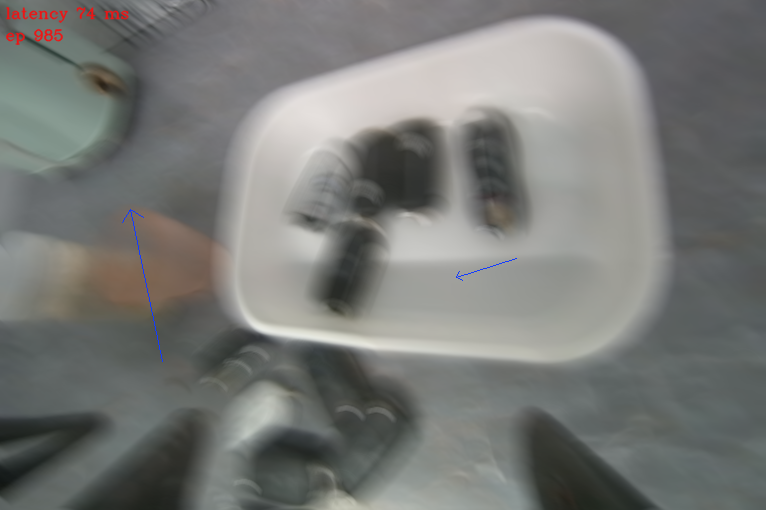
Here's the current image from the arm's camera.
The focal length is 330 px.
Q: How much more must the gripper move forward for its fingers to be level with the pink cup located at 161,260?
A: Around 159 millimeters
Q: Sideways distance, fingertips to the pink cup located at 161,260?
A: Left: 164 millimeters
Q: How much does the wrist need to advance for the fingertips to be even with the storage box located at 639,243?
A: Around 60 millimeters
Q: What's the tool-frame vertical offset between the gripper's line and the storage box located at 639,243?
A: Up: 22 millimeters
